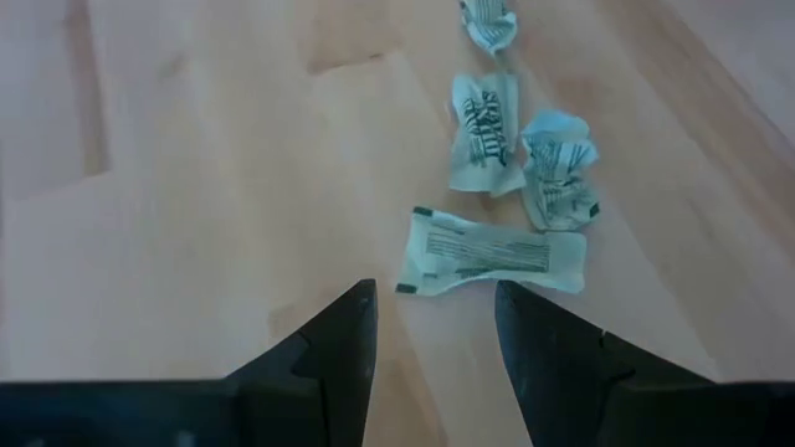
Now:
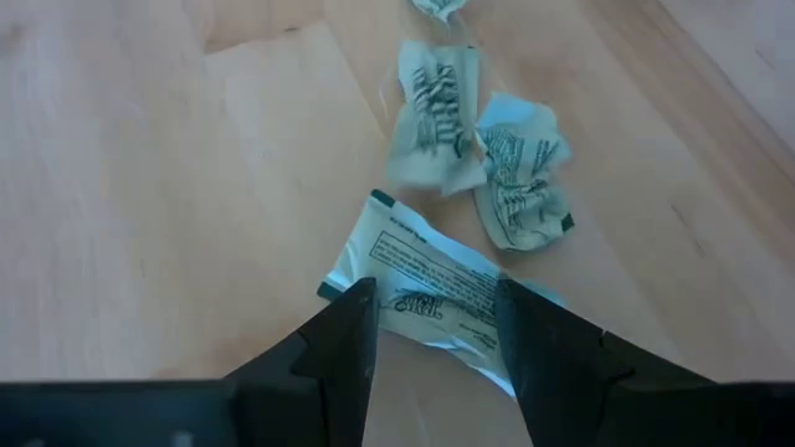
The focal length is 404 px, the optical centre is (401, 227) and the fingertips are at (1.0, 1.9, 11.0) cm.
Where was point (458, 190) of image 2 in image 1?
[504, 193]
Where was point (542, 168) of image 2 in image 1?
[575, 167]
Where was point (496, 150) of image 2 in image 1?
[538, 152]
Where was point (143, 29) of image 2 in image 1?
[264, 56]
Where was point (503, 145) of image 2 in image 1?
[545, 148]
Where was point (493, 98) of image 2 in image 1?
[536, 111]
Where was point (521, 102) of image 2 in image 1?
[558, 114]
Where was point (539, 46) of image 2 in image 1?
[574, 69]
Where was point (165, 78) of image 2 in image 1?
[281, 94]
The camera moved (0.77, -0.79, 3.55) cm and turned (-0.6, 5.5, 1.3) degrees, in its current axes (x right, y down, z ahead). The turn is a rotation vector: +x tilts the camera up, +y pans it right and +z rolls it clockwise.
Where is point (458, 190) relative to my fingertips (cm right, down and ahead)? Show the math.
Match in image 1: (504, 193)
Lens distortion: small
With the camera's turn undone = (504, 193) rotated by (0.6, -5.5, -1.3) degrees = (463, 188)
Shift in x = 463 − 458 = 5 px, too small to triangulate
Depth ≈ 11.4 cm
Right of the camera = (x − centre x) × depth / focal length = (458 − 401) × 11.4 / 404 = 1.6 cm
Down from the camera = (y − centre y) × depth / focal length = (190 − 227) × 11.4 / 404 = -1.0 cm
Offset = (right, down, depth) − fingertips = (1.6, -1.0, 11.4) − (1.0, 1.9, 11.0) = (0.6, -2.9, 0.4) cm
Between the fingers? no
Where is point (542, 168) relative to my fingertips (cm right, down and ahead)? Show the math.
Match in image 1: (575, 167)
Lens distortion: small
With the camera's turn undone = (575, 167) rotated by (0.6, -5.5, -1.3) degrees = (530, 161)
Shift in x = 530 − 542 = -12 px
Pixels from centre = 530 − 401 = 129 px
Depth = (focal length × move right − pixels from centre × move ahead) / shift = (404 × 0.77 − 129 × 3.55) / (-12) = (311.08 − 457.95) / (-12) = -146.87 / (-12) = 12.2 cm
Right of the camera = (x − centre x) × depth / focal length = (542 − 401) × 12.2 / 404 = 4.3 cm
Down from the camera = (y − centre y) × depth / focal length = (168 − 227) × 12.2 / 404 = -1.8 cm
Offset = (right, down, depth) − fingertips = (4.3, -1.8, 12.2) − (1.0, 1.9, 11.0) = (3.3, -3.7, 1.2) cm
Between the fingers? no
